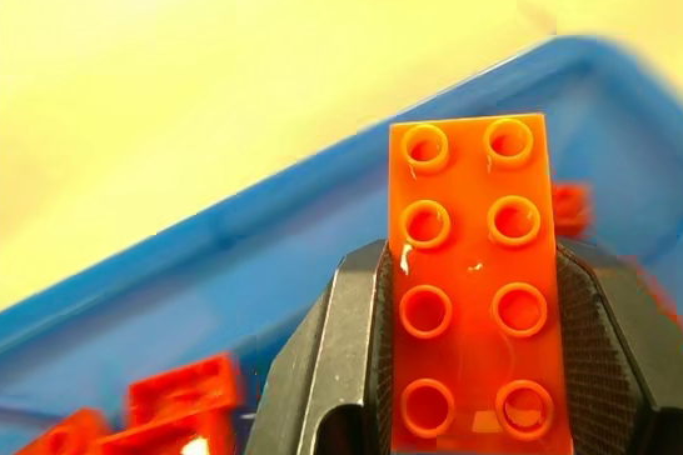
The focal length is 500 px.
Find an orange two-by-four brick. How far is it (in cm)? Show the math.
Position in the image: (473, 290)
Endpoints: (459, 118), (483, 454)
Span in the image = sqrt((483 - 459)^2 + (454 - 118)^2) = 337 px
Real span: about 6.0 cm
Depth = focal length * real span / span in the image = 500 * 6.0 / 337 = 8.9 cm
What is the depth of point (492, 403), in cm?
8.0
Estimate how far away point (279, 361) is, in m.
0.06
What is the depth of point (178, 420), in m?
0.13
